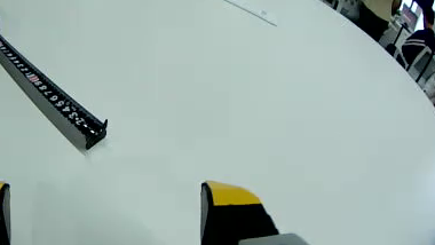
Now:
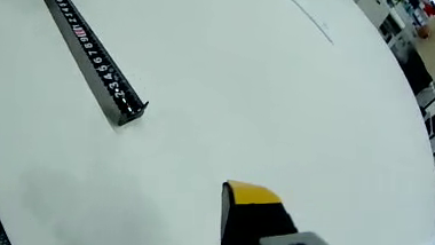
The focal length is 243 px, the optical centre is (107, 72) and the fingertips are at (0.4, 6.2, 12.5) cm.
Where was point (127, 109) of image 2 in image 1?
[90, 132]
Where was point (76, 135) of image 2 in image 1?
[48, 166]
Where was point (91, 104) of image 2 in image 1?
[56, 136]
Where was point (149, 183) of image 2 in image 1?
[127, 194]
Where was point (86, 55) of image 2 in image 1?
[42, 96]
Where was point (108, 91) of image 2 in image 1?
[69, 121]
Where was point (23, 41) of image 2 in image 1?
out of view
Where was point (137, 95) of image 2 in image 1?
[96, 117]
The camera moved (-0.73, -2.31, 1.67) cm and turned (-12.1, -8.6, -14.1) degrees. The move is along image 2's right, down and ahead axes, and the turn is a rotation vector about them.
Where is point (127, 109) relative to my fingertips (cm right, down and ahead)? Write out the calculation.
In image 1: (90, 132)
Lens distortion: small
Corrected for the turn = (90, 132) rotated by (12.1, 8.6, 14.1) degrees = (119, 79)
Disparity in y = 79 - 109 = -30 px
Pixels from centre = 79 - 72 = 7 px
Depth = (focal length * move down - pixels from centre * move ahead) / disparity = (243 * (-2.31) - 7 * 1.67) / (-30) = (-561.33 - 11.69) / (-30) = -573.02 / (-30) = 19.1 cm
Right of the camera = (x - centre x) * depth / focal length = (127 - 107) * 19.1 / 243 = 1.6 cm
Down from the camera = (y - centre y) * depth / focal length = (109 - 72) * 19.1 / 243 = 2.9 cm
From the fingertips = (right, down, depth) - fingertips = (1.6, 2.9, 19.1) - (0.4, 6.2, 12.5) = (1.2, -3.3, 6.6) cm
If I closed now, would that point be between the fingertips? no
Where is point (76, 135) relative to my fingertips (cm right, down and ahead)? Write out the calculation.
In image 1: (48, 166)
Lens distortion: too large to triangulate
Estimated depth ~ 19.2 cm
Right of the camera = (x - centre x) * depth / focal length = (76 - 107) * 19.2 / 243 = -2.4 cm
Down from the camera = (y - centre y) * depth / focal length = (135 - 72) * 19.2 / 243 = 5.0 cm
From the fingertips = (right, down, depth) - fingertips = (-2.4, 5.0, 19.2) - (0.4, 6.2, 12.5) = (-2.8, -1.2, 6.7) cm
If I closed now, would that point be between the fingertips? no
